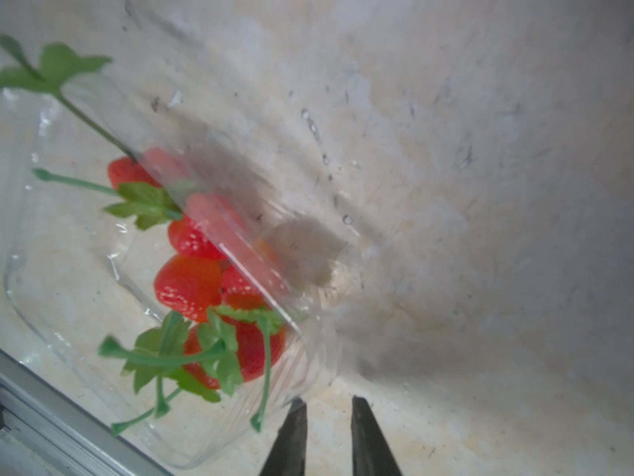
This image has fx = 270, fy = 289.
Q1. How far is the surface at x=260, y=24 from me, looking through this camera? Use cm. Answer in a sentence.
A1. The range from the camera to the surface at x=260, y=24 is 7.7 cm.

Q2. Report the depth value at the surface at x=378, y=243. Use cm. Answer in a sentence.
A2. Looking through the camera, the surface at x=378, y=243 is about 8.3 cm away.

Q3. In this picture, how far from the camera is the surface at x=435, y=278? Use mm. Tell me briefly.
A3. The surface at x=435, y=278 sits 80 mm from the camera.

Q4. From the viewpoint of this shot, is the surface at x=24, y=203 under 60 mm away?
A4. no

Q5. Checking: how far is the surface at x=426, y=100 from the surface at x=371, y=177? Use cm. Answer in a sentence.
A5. The surface at x=371, y=177 lies at a distance from the surface at x=426, y=100 of about 2.3 cm.

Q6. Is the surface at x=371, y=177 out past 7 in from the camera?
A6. no

